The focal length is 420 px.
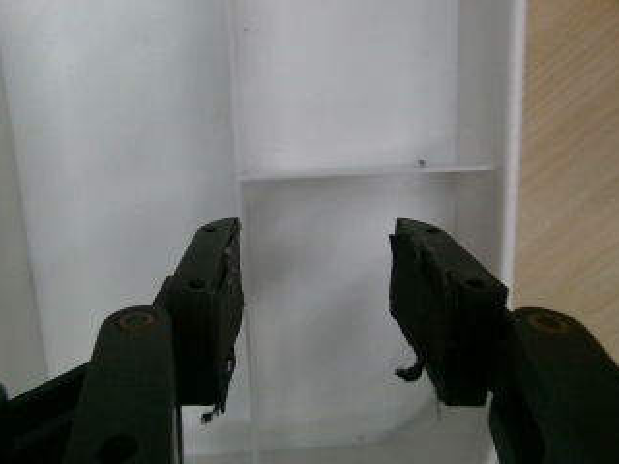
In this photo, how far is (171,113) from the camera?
13.7cm

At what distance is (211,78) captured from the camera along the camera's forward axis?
13.6 centimetres

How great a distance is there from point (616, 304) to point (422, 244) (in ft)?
0.391

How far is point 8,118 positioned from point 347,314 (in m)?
0.133

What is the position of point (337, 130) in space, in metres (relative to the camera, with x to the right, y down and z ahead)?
(0.009, -0.035, 0.144)

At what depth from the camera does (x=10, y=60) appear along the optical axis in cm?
12.8

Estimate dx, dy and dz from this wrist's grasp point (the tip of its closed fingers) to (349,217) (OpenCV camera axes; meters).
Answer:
(0.012, -0.013, 0.036)

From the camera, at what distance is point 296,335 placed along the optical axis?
155 millimetres

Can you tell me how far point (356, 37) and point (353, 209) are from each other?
0.057 m

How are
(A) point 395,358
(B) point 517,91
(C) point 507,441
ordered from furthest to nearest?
(A) point 395,358 > (B) point 517,91 > (C) point 507,441

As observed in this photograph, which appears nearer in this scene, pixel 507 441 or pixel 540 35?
pixel 507 441

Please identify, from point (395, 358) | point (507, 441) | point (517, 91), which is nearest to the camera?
point (507, 441)

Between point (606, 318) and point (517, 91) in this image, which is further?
point (606, 318)

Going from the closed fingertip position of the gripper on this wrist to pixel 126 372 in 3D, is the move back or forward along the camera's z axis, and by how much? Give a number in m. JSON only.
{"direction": "back", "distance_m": 0.055}

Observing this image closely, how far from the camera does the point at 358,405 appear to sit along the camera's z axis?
0.533 feet

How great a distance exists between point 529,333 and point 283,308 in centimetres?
9.6

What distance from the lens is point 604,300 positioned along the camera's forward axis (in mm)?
165

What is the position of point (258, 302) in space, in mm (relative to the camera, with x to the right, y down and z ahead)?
(-19, 26, 152)

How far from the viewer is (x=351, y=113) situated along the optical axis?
143 millimetres

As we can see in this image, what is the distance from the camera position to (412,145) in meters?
0.148

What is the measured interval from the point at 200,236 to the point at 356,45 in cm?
8.7

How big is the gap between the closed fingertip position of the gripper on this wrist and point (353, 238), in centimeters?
4.0

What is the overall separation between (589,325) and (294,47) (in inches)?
5.91

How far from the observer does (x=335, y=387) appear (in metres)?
0.160

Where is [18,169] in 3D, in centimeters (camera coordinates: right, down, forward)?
(-9.8, -2.1, 13.4)

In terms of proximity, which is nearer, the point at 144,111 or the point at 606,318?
the point at 144,111

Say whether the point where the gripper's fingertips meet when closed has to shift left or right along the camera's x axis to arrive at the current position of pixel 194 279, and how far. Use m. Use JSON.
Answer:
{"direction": "left", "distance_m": 0.024}
